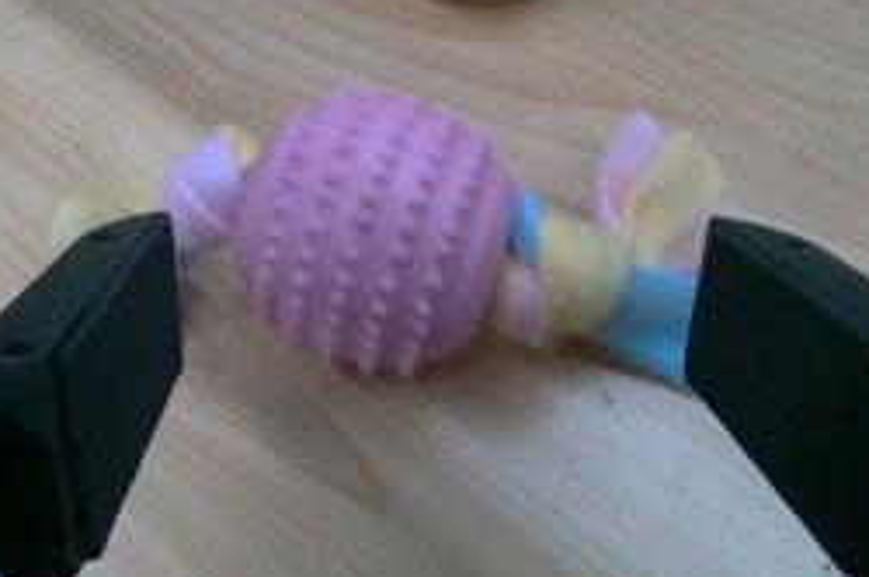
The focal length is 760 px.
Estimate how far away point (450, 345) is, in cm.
14.0
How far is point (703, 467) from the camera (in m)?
0.16
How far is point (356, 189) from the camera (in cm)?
12.8
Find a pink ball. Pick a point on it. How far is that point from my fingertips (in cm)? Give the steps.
Where the fingertips would meet: at (430, 280), depth ≈ 11.2 cm
Pink ball: at (380, 192), depth ≈ 12.7 cm
Forward = object depth - fingertip depth = 12.7 - 11.2 = 1.5 cm
Right of the fingertips ≈ -0.7 cm
Down from the fingertips ≈ -1.4 cm
Straight-line distance = √(forward² + right² + down²) = √(1.5² + (-0.7)² + (-1.4)²) = 2.2 cm
